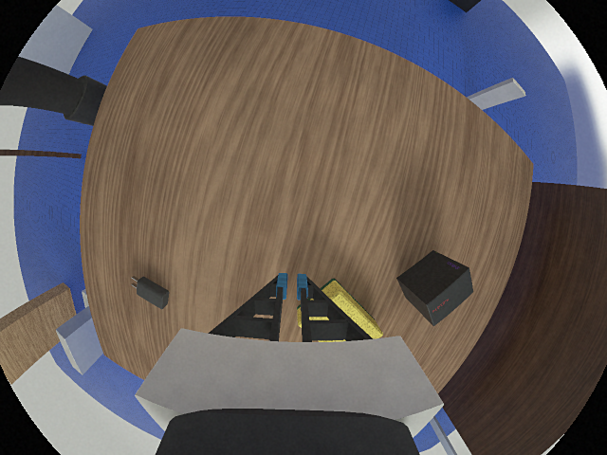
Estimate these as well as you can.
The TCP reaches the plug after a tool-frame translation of 7.7 inches to the left, 2.3 inches down and 2.3 inches forward.
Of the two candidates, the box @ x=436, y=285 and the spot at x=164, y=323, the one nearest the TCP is the box @ x=436, y=285.
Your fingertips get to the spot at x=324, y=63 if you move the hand 1.5 inches to the right, 9.1 inches up and 3.4 inches forward.
